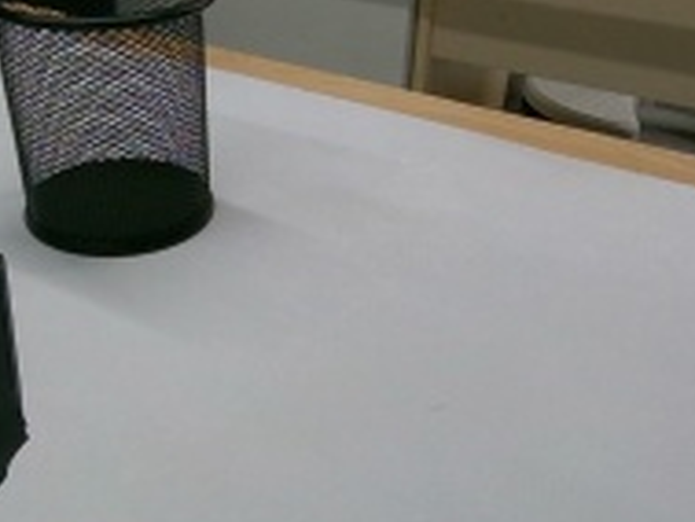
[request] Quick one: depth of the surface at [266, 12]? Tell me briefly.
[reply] Depth: 1.651 m.
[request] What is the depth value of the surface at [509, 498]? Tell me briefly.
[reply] Depth: 0.223 m.
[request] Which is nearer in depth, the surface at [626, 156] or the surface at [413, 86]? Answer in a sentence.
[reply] The surface at [626, 156] is the nearer one.
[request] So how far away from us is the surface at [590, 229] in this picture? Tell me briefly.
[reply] 0.363 m.
